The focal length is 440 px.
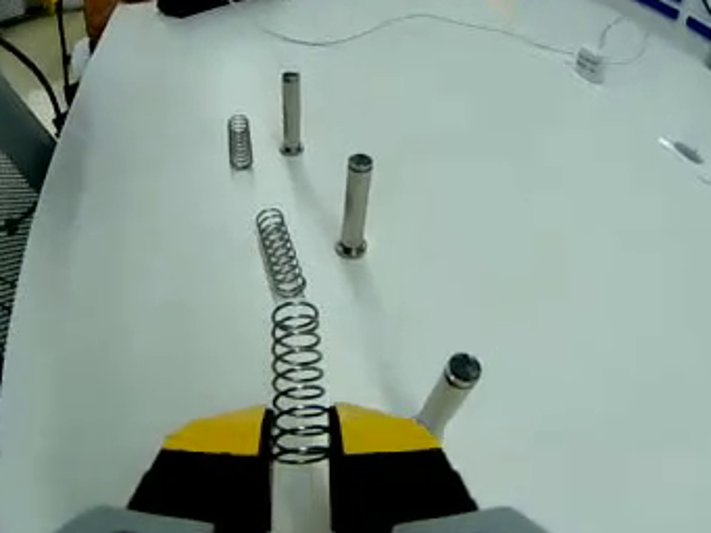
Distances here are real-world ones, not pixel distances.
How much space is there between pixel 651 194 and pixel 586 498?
262 millimetres

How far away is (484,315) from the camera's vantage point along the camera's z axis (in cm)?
21.7

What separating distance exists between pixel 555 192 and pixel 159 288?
0.27 m

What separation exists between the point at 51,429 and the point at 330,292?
0.488ft

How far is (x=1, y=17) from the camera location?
283.9cm

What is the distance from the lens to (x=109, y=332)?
0.611 ft

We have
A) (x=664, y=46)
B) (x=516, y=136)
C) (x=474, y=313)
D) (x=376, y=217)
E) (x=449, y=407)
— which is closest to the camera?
(x=449, y=407)

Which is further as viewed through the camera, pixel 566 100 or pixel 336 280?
pixel 566 100

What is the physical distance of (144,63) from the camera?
0.40m

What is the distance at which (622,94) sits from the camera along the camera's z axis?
451 millimetres

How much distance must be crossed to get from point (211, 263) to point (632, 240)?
27.3 cm

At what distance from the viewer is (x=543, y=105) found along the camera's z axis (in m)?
0.39

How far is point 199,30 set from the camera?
0.48 metres

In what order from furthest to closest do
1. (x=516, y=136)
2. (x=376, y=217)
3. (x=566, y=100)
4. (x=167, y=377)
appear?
(x=566, y=100) → (x=516, y=136) → (x=376, y=217) → (x=167, y=377)

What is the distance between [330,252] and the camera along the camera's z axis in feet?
0.78

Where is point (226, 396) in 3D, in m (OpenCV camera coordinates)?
(-0.052, 0.056, 0.174)

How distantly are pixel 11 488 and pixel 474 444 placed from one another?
0.19 metres

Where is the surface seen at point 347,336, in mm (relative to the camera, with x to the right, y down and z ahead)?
(-3, 32, 203)

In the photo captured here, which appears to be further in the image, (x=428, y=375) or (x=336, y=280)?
(x=336, y=280)

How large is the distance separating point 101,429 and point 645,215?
368 mm

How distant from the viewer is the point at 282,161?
29.0 centimetres

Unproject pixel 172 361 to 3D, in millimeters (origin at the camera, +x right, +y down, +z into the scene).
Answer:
(-80, 45, 182)

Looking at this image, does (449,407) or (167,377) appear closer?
(449,407)
